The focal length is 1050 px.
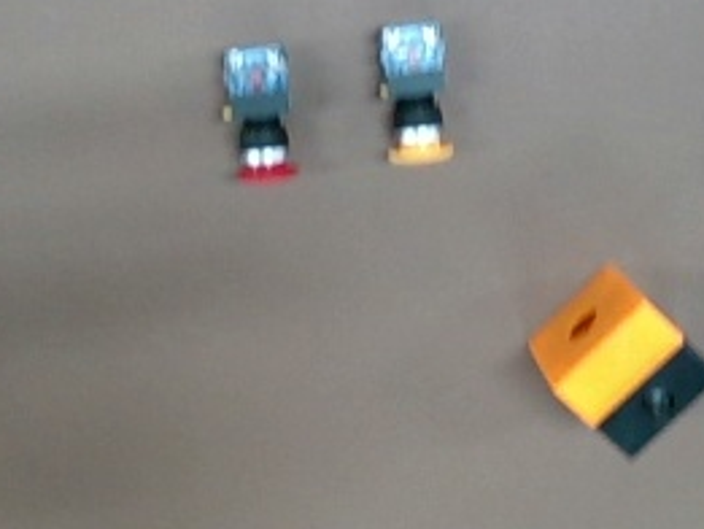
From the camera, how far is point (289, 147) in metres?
0.619

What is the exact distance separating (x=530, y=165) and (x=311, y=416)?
20.9 centimetres

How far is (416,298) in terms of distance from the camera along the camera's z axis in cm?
64.9

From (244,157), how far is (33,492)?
0.877 ft

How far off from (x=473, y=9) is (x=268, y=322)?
0.226 metres

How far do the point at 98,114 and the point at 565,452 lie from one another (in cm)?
36.1

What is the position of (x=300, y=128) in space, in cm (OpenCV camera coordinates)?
(-3.1, -8.2, 61.7)

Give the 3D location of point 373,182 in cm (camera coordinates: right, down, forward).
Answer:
(1.2, -5.0, 62.7)

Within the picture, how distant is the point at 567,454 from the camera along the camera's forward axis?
2.240 feet

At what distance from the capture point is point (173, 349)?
65.5cm

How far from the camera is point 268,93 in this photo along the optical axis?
583 millimetres

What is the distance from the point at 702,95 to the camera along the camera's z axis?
617 mm

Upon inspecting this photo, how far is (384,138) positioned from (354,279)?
0.089m

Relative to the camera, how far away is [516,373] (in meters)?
0.666

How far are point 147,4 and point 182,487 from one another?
307mm

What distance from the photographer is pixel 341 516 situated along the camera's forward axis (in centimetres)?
69.2

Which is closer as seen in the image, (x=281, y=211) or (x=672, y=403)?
(x=672, y=403)

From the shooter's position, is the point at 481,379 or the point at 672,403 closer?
the point at 672,403

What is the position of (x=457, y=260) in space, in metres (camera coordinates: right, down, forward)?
(0.064, -0.003, 0.643)

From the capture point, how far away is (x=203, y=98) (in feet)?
2.000
